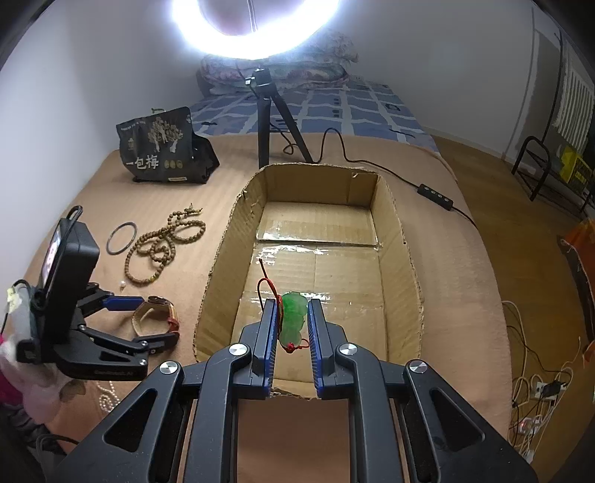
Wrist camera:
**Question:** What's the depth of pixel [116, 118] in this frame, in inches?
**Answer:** Around 20.5 inches.

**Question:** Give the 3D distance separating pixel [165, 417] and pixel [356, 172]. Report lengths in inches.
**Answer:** ~12.2 inches

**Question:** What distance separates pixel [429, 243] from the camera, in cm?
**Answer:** Estimated at 28.2 centimetres.

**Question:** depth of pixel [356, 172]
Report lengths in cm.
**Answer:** 28.9 centimetres, roughly.

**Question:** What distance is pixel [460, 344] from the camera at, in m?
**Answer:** About 0.191 metres.

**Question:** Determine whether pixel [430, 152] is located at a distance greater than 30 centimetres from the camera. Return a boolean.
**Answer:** true

